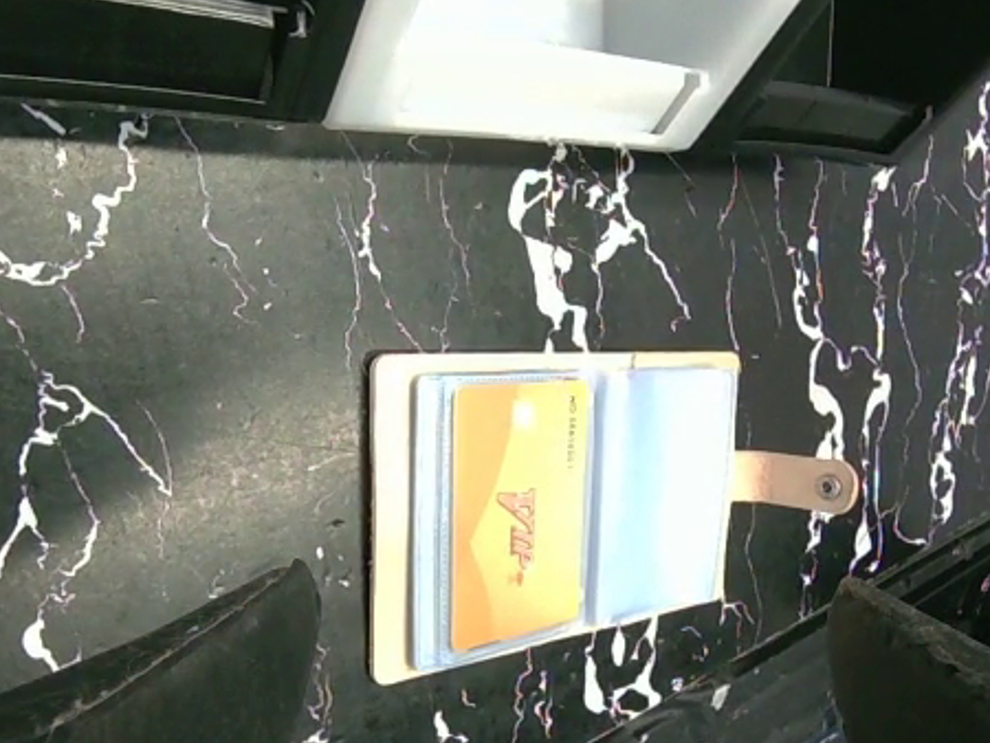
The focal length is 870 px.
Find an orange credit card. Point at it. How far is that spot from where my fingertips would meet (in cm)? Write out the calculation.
Where the fingertips would meet: pixel (568, 588), depth ≈ 14.9 cm
Orange credit card: pixel (518, 429), depth ≈ 27.7 cm
Ahead = object depth - fingertip depth = 27.7 - 14.9 = 12.8 cm
Right of the fingertips ≈ -1.8 cm
Down from the fingertips ≈ -3.5 cm
Straight-line distance = sqrt(ahead^2 + right^2 + down^2) = sqrt(12.8^2 + (-1.8)^2 + (-3.5)^2) = 13.4 cm
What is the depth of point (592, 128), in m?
0.248
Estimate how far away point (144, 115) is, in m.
0.204
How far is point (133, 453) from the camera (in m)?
0.217
